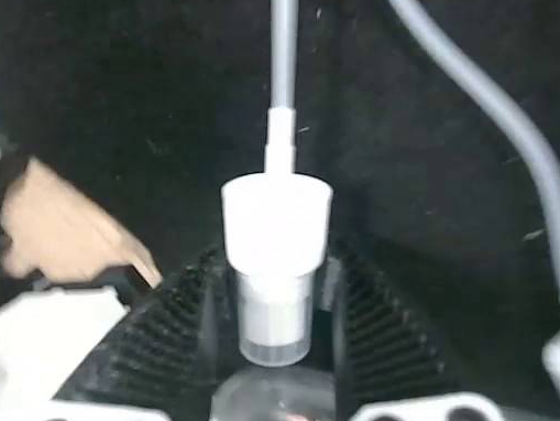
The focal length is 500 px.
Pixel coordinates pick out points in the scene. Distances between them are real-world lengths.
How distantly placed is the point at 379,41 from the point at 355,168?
0.031 m

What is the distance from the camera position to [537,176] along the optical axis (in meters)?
0.121

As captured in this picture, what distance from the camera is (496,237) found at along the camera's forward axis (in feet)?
0.415

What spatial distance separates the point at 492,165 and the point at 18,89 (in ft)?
0.402

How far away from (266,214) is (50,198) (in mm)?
68

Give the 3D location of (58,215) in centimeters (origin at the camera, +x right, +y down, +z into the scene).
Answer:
(-6.1, 0.1, 14.2)

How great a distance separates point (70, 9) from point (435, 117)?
9.3cm

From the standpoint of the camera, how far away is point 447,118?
119 millimetres

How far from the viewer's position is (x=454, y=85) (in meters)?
0.117

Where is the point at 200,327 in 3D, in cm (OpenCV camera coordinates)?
(-1.6, 2.4, 10.3)

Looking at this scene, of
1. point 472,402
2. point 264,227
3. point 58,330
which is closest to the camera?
point 472,402

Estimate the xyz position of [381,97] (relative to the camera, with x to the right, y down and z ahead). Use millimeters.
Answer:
(25, -27, 120)

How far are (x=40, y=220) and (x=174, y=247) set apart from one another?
0.039 m

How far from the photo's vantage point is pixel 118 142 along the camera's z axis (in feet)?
0.436

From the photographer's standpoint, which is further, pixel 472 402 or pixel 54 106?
pixel 54 106

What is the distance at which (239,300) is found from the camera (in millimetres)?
122

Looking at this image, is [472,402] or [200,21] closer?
[472,402]

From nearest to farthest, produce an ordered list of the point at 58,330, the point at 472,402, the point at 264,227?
1. the point at 472,402
2. the point at 264,227
3. the point at 58,330

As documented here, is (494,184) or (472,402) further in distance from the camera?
(494,184)

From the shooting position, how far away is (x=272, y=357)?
0.122 meters

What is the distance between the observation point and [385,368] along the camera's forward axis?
92 mm

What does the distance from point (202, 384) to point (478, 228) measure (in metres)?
0.077

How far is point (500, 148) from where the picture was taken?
120 mm
